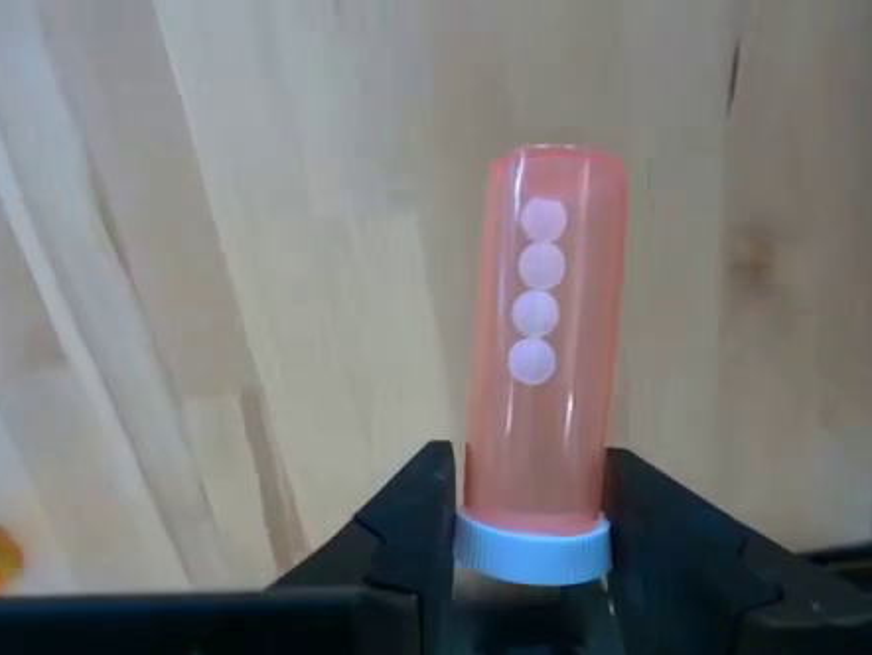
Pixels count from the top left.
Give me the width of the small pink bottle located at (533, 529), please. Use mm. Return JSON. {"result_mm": 21}
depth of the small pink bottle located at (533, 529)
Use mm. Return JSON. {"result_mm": 91}
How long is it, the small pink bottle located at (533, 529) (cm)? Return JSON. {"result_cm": 6.2}
